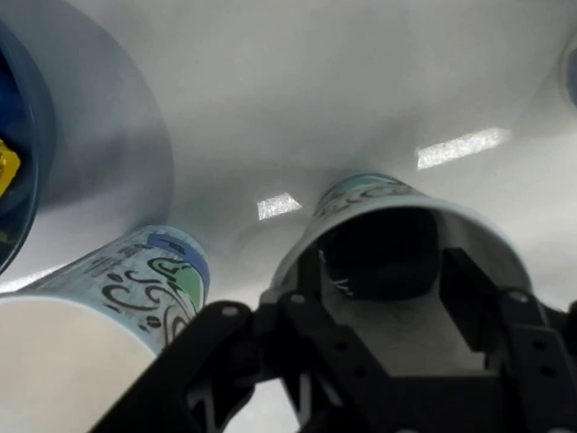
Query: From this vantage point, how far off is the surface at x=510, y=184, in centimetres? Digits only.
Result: 24.0
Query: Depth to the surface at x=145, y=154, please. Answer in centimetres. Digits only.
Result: 24.5
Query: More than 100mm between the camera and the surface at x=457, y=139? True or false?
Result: true
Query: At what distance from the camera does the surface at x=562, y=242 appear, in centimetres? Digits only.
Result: 24.9
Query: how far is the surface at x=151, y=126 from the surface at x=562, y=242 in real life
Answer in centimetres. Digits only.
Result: 24.0
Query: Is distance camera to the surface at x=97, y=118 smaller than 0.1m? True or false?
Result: false
